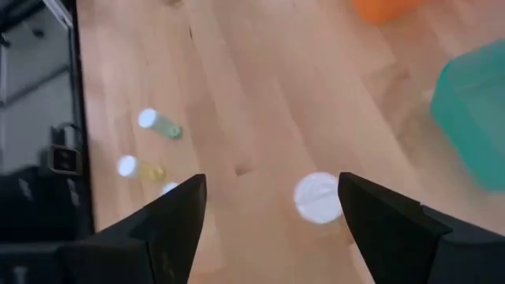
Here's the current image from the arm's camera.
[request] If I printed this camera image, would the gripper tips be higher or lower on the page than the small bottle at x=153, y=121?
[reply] The gripper tips are lower in the camera image.
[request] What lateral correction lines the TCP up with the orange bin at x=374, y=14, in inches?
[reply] Probably 5.5in right.
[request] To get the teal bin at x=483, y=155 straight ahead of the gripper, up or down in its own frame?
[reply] Move down.
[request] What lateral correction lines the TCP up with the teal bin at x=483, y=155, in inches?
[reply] Probably 7.4in right.
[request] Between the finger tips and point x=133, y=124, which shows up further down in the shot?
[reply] The finger tips are further down in the shot.
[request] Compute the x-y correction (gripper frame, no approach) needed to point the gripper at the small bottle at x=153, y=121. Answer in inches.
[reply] Shift 5.3in left and 1.3in down.
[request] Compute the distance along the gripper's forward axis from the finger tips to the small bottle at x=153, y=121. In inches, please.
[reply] Approx. 8.4in.
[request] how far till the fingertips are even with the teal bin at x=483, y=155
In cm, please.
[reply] Roughly 10.4cm ahead of the tips.
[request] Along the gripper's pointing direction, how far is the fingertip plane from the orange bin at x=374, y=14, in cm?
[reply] The orange bin at x=374, y=14 is 25.1cm ahead.
